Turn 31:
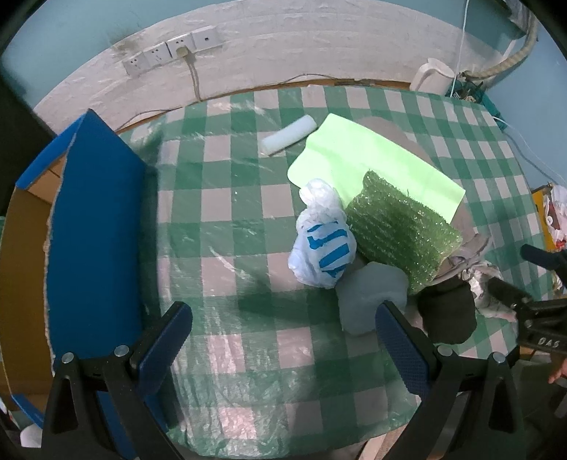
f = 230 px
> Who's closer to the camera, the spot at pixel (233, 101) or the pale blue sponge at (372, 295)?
pale blue sponge at (372, 295)
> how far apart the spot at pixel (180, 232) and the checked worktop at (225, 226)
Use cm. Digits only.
4.5
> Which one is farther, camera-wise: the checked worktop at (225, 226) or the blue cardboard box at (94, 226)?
checked worktop
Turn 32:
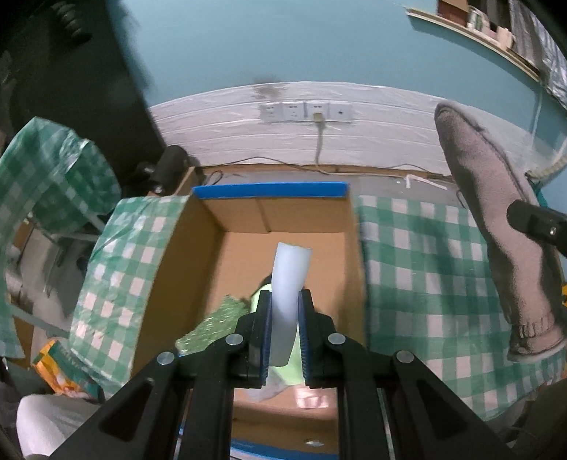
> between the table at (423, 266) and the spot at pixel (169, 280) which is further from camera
table at (423, 266)
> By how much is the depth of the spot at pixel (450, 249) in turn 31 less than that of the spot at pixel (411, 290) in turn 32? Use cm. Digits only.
15.4
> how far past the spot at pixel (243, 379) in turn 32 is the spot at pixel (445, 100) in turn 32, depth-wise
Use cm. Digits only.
51.3
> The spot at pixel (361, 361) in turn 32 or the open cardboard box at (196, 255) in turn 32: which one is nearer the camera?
spot at pixel (361, 361) in turn 32
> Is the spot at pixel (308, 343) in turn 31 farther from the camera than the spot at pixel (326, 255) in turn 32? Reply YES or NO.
NO
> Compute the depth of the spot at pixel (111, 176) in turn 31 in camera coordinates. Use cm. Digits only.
16.6
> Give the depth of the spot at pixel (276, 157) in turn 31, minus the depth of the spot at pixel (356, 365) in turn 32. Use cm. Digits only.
17.8
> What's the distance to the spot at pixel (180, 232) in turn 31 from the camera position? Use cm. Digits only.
19.8
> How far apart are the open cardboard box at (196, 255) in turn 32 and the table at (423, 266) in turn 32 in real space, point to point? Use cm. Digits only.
36.4
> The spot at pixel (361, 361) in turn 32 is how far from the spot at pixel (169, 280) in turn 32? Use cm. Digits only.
26.2
